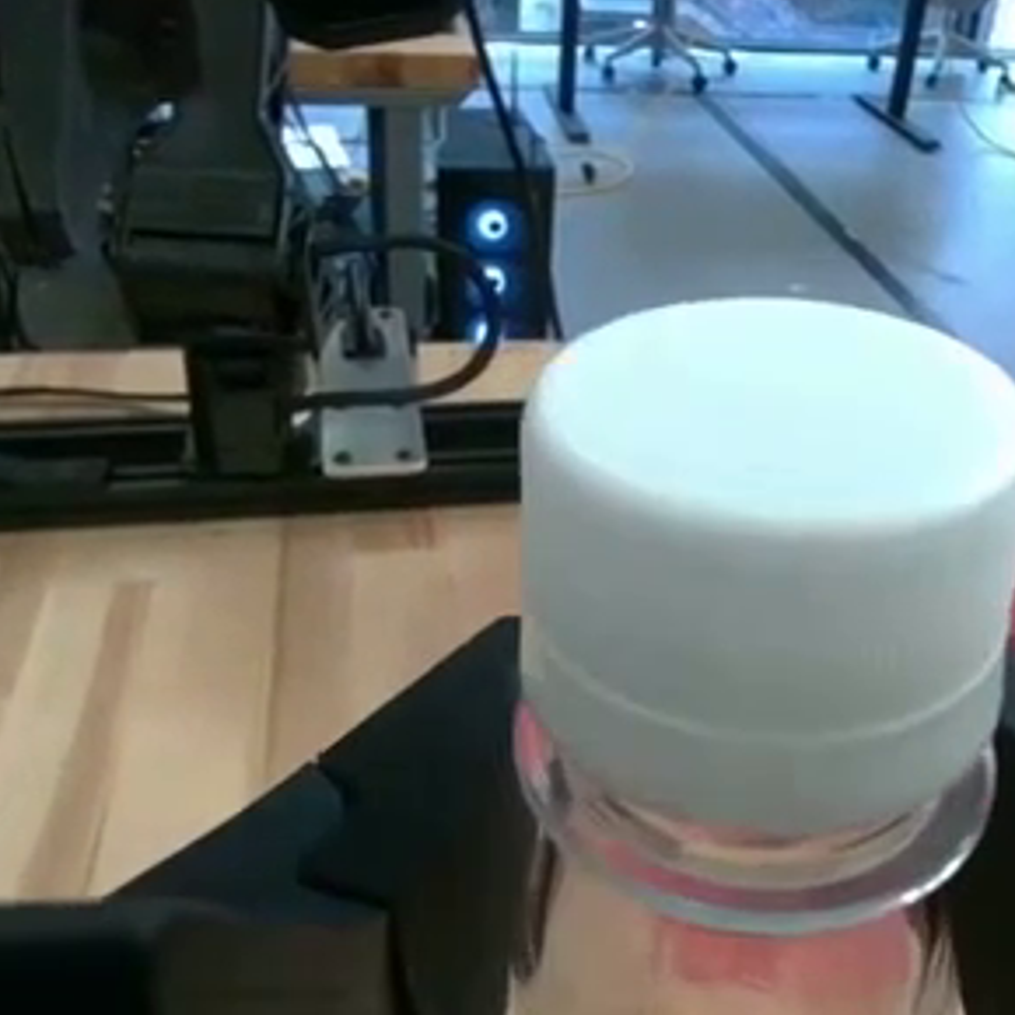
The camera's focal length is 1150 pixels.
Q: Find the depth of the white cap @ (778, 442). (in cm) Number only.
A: 5.9
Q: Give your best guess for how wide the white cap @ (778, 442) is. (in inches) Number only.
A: 1.0
